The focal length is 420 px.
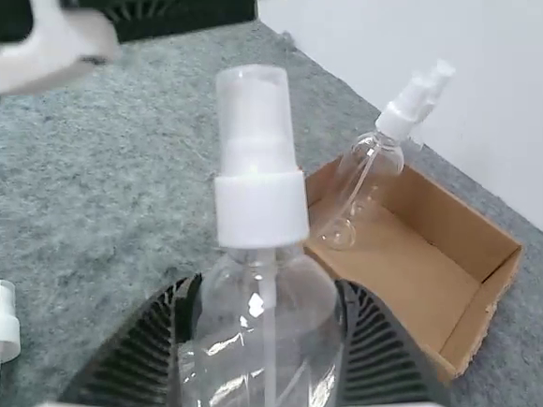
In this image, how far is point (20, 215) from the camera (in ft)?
0.957

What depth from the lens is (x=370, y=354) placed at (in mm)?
91

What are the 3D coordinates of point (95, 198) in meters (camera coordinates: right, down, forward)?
(-0.131, -0.004, 0.317)

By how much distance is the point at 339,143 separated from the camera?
441 millimetres

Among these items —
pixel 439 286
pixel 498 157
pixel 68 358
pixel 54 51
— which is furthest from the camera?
pixel 498 157

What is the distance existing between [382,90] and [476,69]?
0.347 ft

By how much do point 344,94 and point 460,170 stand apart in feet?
0.522

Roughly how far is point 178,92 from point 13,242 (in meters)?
0.222

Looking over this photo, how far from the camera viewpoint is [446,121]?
48.5cm

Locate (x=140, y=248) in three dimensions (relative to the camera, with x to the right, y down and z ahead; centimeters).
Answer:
(-9.1, 3.1, 29.7)

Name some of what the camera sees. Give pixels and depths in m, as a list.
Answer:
- capped bottle (258, 338): 0.102 m

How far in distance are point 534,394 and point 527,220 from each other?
22.0cm

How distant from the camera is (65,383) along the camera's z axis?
0.230 meters

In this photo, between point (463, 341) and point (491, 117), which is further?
point (491, 117)

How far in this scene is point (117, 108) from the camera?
0.394m

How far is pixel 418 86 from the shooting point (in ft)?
0.870

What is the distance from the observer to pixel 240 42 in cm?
53.6

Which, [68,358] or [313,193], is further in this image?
[313,193]
